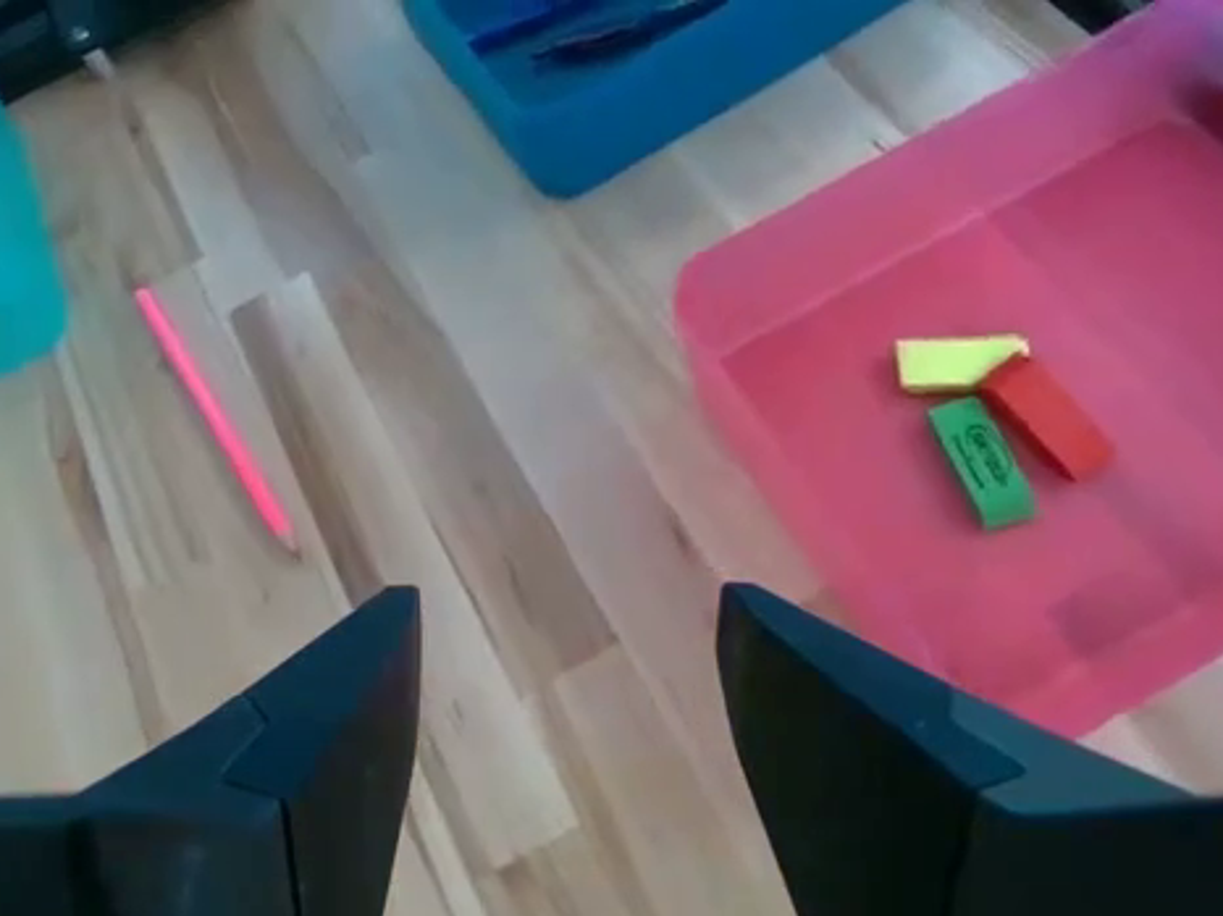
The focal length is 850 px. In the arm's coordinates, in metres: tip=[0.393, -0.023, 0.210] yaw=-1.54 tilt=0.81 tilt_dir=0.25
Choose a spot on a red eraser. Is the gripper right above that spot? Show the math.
Red eraser: pixel (1022, 392)
Where the gripper would land: (661, 770)
Error right in the picture ≈ 0.142 m
Error up in the picture ≈ 0.130 m
Picture right, in the arm's axes = (cos(yaw), sin(yaw)) = (cos(-1.54), sin(-1.54)) = (0.031, -1.000)
Picture up, in the arm's axes = (-sin(yaw), cos(yaw)) = (1.000, 0.031)
Move = error right · picture right + error up · picture up = 0.142 · (0.031, -1.000) + 0.130 · (1.000, 0.031) = (0.134, -0.138) m
Target = tip + move = (0.393, -0.023) + (0.134, -0.138) = (0.527, -0.161) m
Distance to move = √(0.134² + (-0.138)²) = 0.192 m
Lined up (within 0.02 m)? 0.192 ≥ 0.02, so no
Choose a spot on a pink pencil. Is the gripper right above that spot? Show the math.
Pink pencil: pixel (234, 447)
Where the gripper would land: (661, 770)
Error right in the picture ≈ -0.180 m
Error up in the picture ≈ 0.140 m
Picture right, in the arm's axes = (cos(yaw), sin(yaw)) = (cos(-1.54), sin(-1.54)) = (0.031, -1.000)
Picture up, in the arm's axes = (-sin(yaw), cos(yaw)) = (1.000, 0.031)
Move = error right · picture right + error up · picture up = -0.180 · (0.031, -1.000) + 0.140 · (1.000, 0.031) = (0.134, 0.184) m
Target = tip + move = (0.393, -0.023) + (0.134, 0.184) = (0.527, 0.161) m
Distance to move = √(0.134² + 0.184²) = 0.228 m
Lined up (within 0.02 m)? 0.228 ≥ 0.02, so no
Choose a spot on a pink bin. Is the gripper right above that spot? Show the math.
Pink bin: pixel (1093, 219)
Where the gripper would land: (661, 770)
Error right in the picture ≈ 0.191 m
Error up in the picture ≈ 0.212 m
Picture right, in the arm's axes = (cos(yaw), sin(yaw)) = (cos(-1.54), sin(-1.54)) = (0.031, -1.000)
Picture up, in the arm's axes = (-sin(yaw), cos(yaw)) = (1.000, 0.031)
Move = error right · picture right + error up · picture up = 0.191 · (0.031, -1.000) + 0.212 · (1.000, 0.031) = (0.218, -0.184) m
Target = tip + move = (0.393, -0.023) + (0.218, -0.184) = (0.611, -0.207) m
Distance to move = √(0.218² + (-0.184)²) = 0.285 m
Lined up (within 0.02 m)? 0.285 ≥ 0.02, so no
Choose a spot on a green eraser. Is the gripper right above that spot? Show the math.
Green eraser: pixel (969, 437)
Where the gripper would land: (661, 770)
Error right in the picture ≈ 0.123 m
Error up in the picture ≈ 0.115 m
Picture right, in the arm's axes = (cos(yaw), sin(yaw)) = (cos(-1.54), sin(-1.54)) = (0.031, -1.000)
Picture up, in the arm's axes = (-sin(yaw), cos(yaw)) = (1.000, 0.031)
Move = error right · picture right + error up · picture up = 0.123 · (0.031, -1.000) + 0.115 · (1.000, 0.031) = (0.119, -0.119) m
Target = tip + move = (0.393, -0.023) + (0.119, -0.119) = (0.512, -0.142) m
Distance to move = √(0.119² + (-0.119)²) = 0.168 m
Lined up (within 0.02 m)? 0.168 ≥ 0.02, so no
